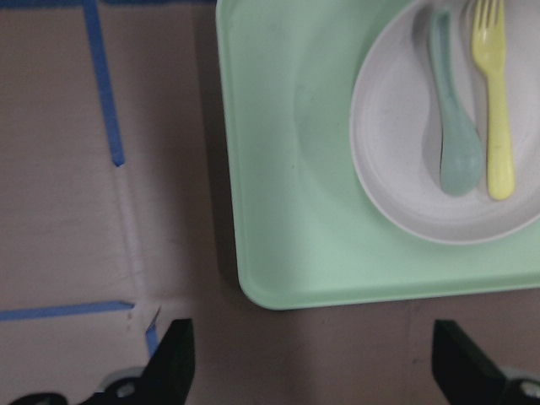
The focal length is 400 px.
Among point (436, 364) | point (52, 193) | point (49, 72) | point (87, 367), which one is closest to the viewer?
point (436, 364)

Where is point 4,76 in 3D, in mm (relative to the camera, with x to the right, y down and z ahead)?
(-196, -90, 282)

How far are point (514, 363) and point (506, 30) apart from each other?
32.2 cm

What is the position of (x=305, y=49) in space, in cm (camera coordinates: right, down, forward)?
(2.2, -11.5, 29.8)

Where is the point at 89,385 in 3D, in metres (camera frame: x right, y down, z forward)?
(-0.172, 0.167, 0.359)

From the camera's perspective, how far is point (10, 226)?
12.29 inches

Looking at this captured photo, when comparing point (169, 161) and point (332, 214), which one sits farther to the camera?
point (332, 214)

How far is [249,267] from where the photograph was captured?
34.0 cm

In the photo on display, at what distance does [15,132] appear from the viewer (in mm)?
293

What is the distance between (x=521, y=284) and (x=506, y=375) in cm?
32.2

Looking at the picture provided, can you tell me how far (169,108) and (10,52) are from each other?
114 mm

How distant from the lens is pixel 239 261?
33.2 centimetres

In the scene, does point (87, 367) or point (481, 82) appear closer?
point (481, 82)

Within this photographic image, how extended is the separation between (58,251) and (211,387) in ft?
0.61

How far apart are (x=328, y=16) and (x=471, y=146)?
0.16m

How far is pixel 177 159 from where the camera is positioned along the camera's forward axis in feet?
1.02

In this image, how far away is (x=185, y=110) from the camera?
30.2 centimetres

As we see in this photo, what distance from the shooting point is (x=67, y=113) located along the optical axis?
0.963ft

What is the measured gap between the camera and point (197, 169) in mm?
316

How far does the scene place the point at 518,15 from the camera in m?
0.30

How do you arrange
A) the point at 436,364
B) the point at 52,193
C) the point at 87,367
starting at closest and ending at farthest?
1. the point at 436,364
2. the point at 52,193
3. the point at 87,367

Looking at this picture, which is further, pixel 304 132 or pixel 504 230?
pixel 504 230

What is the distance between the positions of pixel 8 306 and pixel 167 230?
0.491 ft
